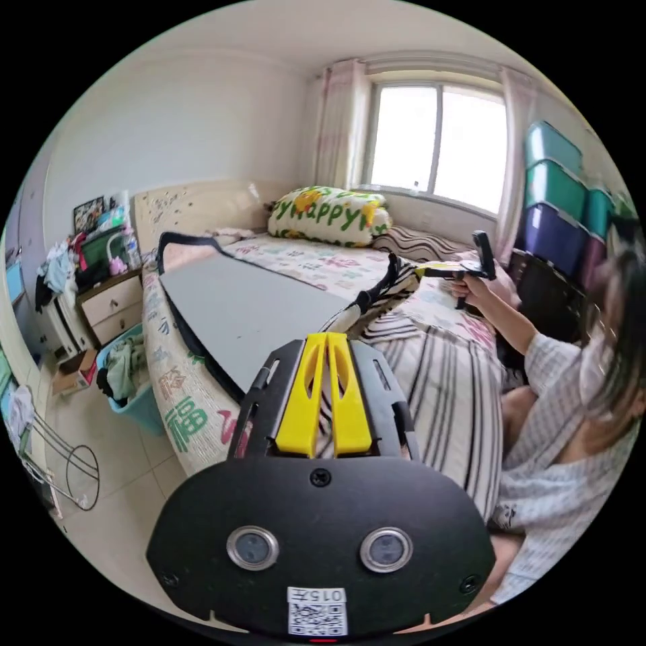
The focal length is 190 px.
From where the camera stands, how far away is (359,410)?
0.240 feet

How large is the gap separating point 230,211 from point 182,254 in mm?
888

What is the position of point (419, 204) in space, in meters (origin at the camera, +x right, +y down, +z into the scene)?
(0.852, -1.144, 1.387)

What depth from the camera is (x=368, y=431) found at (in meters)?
0.065

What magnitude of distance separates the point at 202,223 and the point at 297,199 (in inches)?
36.82

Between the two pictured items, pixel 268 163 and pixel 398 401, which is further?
pixel 268 163

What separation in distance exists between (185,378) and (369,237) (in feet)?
4.809

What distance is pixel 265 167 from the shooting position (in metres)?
1.590

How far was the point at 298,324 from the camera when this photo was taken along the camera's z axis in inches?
19.75

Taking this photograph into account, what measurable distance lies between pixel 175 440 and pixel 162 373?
190 millimetres

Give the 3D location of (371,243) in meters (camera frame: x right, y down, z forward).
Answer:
(0.383, -0.724, 1.492)

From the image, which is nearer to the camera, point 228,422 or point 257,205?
point 228,422

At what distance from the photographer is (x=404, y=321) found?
1.725ft

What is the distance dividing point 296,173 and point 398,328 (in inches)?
97.89

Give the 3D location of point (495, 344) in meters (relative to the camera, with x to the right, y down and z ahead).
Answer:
(0.630, 0.060, 0.534)

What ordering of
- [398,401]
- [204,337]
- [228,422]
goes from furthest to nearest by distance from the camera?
[204,337] > [228,422] > [398,401]

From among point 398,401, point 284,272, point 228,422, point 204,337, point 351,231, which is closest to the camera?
point 398,401

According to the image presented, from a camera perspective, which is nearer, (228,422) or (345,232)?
(228,422)

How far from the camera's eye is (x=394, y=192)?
148.3 centimetres

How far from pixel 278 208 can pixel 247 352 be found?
61.49 inches

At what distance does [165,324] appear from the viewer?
48.9 cm

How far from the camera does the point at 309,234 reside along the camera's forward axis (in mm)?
1485

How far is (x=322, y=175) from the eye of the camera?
1681 millimetres
